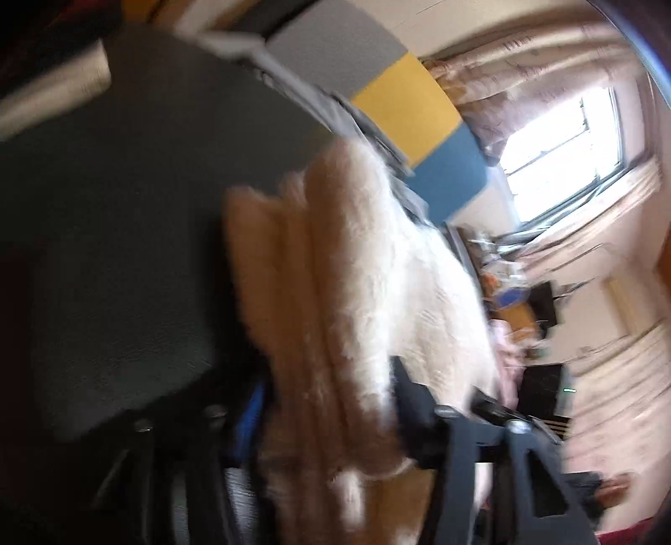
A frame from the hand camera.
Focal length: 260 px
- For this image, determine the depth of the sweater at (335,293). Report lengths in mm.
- approximately 88 millimeters
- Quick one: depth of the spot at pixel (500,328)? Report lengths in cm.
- approximately 72.7 centimeters
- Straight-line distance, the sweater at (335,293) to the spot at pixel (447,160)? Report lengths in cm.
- approximately 110.9 centimeters
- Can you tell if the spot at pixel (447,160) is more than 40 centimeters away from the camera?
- yes
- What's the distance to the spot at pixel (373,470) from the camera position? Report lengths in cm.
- approximately 7.4 centimeters
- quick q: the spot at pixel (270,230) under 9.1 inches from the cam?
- yes
